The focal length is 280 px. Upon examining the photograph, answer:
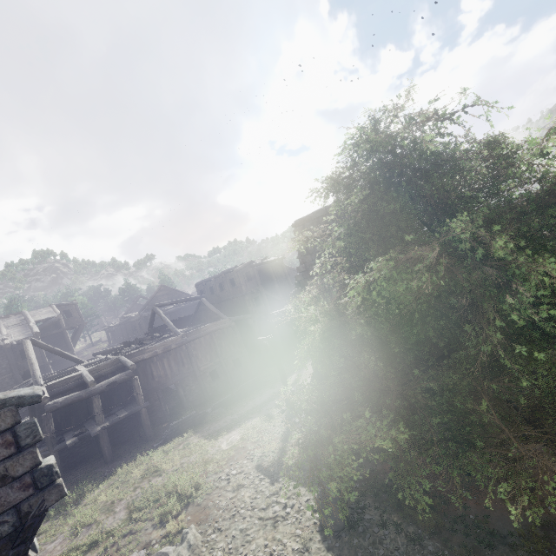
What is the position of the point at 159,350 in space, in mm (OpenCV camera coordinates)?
(-9164, 5606, 21484)

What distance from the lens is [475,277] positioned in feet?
11.5

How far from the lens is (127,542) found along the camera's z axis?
32.0 ft

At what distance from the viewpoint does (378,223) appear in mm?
6660

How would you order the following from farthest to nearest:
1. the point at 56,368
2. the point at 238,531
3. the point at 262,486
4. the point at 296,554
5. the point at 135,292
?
1. the point at 135,292
2. the point at 56,368
3. the point at 262,486
4. the point at 238,531
5. the point at 296,554

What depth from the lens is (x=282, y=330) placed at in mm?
33438

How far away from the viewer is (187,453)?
15.0 metres

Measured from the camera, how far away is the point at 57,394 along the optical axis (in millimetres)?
17156

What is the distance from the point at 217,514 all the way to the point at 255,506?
1430 mm

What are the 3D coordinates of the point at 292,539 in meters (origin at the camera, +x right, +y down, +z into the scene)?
(0.44, 7.97, 8.48)

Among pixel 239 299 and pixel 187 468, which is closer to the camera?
pixel 187 468

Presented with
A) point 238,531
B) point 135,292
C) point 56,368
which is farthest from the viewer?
point 135,292

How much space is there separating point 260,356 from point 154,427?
1354cm

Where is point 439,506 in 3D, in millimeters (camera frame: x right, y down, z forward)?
(4705, 6659, 8117)

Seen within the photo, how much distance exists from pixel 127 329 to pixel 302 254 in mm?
37555

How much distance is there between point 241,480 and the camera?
11.4m

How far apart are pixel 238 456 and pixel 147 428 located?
25.6 ft

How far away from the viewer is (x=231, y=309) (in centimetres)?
3041

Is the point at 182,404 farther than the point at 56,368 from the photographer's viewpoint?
No

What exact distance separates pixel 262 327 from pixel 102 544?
22.3 metres

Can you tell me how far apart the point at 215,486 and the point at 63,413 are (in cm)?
1189

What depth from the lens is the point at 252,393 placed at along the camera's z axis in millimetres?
20906

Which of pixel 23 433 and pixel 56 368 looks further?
pixel 56 368
